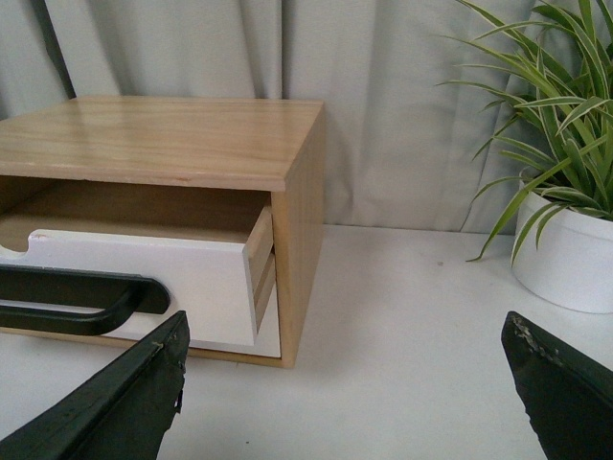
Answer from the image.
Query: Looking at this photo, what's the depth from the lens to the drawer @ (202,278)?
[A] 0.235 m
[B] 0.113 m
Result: [A] 0.235 m
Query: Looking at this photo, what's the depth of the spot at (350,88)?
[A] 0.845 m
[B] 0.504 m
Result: [B] 0.504 m
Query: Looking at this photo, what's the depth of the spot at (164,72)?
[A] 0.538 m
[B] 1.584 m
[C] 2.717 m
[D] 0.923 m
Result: [A] 0.538 m
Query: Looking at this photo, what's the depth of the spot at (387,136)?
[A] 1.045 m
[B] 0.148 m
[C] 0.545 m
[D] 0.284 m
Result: [C] 0.545 m
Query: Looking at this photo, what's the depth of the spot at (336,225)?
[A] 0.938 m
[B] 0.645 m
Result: [B] 0.645 m
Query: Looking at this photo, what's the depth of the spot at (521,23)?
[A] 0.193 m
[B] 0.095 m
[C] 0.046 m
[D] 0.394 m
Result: [D] 0.394 m
